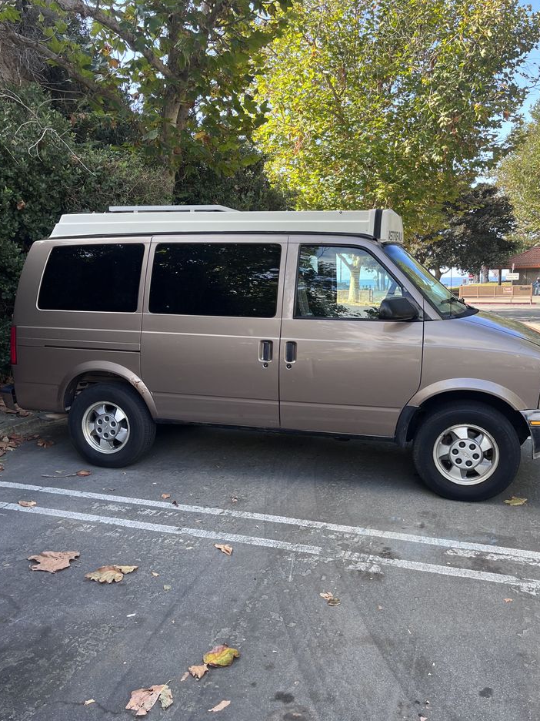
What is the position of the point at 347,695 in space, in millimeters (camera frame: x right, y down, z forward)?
(340, 1474, 2591)

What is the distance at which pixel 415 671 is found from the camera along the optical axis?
9.03 ft

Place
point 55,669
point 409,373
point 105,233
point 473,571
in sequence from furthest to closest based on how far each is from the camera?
point 105,233, point 409,373, point 473,571, point 55,669

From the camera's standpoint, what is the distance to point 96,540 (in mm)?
4136

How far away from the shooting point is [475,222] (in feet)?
133

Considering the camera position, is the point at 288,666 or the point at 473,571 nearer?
the point at 288,666

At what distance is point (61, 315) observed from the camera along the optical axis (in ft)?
18.8

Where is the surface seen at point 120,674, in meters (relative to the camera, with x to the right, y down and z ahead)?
(-0.69, 1.45, 2.73)

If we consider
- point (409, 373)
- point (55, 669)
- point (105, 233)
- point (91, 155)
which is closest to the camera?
point (55, 669)

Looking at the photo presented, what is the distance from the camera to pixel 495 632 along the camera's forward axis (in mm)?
3038

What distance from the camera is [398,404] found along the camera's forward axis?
4.80 meters

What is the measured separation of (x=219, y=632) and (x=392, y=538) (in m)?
1.56

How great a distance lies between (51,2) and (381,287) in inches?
287

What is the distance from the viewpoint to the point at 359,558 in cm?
384

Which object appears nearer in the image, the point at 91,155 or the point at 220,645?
the point at 220,645

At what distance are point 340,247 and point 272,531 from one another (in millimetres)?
2352

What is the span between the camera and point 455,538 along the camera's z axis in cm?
412

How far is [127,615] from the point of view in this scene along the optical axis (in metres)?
3.21

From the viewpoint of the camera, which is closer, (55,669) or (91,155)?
(55,669)

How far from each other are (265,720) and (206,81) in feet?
30.9

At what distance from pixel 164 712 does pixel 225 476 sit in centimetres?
297

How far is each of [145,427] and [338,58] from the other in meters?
16.5

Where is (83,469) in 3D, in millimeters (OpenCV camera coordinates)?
(-1782, 1041, 5674)
